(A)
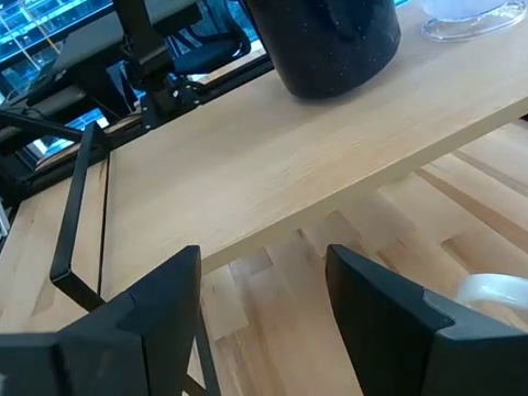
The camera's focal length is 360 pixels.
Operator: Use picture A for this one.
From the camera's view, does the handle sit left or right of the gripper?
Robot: Right.
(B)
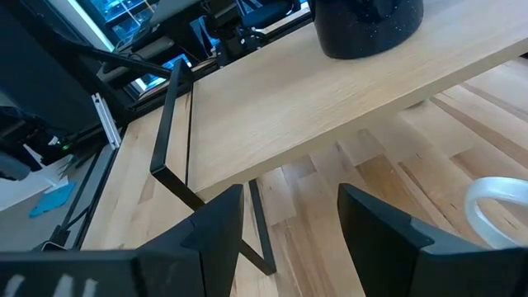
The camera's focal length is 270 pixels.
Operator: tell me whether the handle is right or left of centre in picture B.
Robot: Right.
